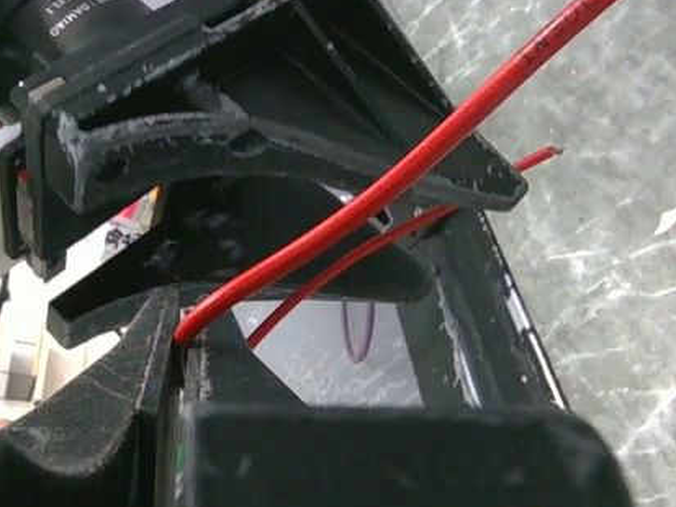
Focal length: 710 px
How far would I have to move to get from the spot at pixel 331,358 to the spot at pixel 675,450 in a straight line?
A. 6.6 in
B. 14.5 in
B. 14.5 in
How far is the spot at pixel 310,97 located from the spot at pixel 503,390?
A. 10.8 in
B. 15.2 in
B. 15.2 in
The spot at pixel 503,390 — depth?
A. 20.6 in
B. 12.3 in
A. 20.6 in
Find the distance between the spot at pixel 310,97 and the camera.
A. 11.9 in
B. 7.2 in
B. 7.2 in
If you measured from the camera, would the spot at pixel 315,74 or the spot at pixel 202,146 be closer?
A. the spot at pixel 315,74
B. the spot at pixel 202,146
B. the spot at pixel 202,146
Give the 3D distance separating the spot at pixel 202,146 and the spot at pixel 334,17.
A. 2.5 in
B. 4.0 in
A. 2.5 in
